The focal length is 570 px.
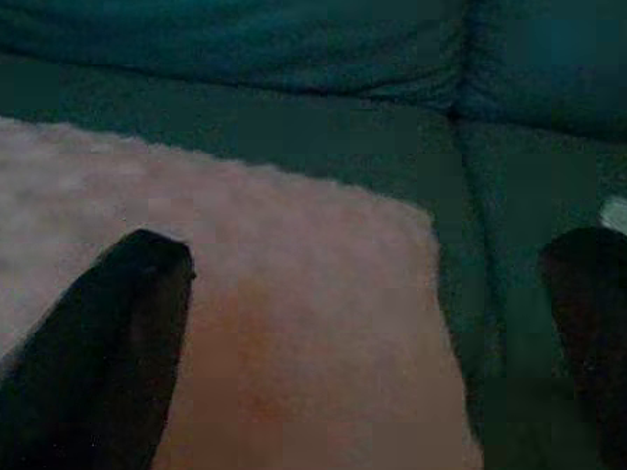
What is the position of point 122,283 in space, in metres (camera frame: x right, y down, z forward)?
(-0.026, 0.006, 0.078)

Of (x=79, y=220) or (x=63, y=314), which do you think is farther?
(x=79, y=220)

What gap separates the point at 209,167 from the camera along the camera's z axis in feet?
0.70

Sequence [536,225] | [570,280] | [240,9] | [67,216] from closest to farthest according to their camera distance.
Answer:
[570,280]
[67,216]
[536,225]
[240,9]

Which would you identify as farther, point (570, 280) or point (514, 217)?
point (514, 217)

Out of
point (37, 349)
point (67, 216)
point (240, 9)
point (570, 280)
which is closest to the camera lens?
point (37, 349)

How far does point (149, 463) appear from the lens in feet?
0.27

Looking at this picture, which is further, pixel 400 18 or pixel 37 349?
pixel 400 18

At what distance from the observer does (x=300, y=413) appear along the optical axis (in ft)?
0.46

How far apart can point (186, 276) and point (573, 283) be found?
2.50 inches

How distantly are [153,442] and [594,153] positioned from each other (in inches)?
17.14

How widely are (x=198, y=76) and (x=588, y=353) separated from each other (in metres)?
0.42

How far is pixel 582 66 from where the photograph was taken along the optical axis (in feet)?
1.48

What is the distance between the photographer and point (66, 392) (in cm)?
6.2

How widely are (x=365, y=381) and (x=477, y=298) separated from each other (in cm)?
16.0

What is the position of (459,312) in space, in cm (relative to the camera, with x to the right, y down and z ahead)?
(7.4, 3.9, 28.9)

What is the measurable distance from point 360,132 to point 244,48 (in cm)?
11.9

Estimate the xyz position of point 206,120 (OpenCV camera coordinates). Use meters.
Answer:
(-0.076, -0.081, 0.402)

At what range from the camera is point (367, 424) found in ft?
0.47

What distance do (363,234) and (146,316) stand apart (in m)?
0.14

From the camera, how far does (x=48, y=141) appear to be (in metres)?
0.20

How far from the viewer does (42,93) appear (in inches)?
15.93

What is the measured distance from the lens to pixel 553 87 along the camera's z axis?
0.46 metres
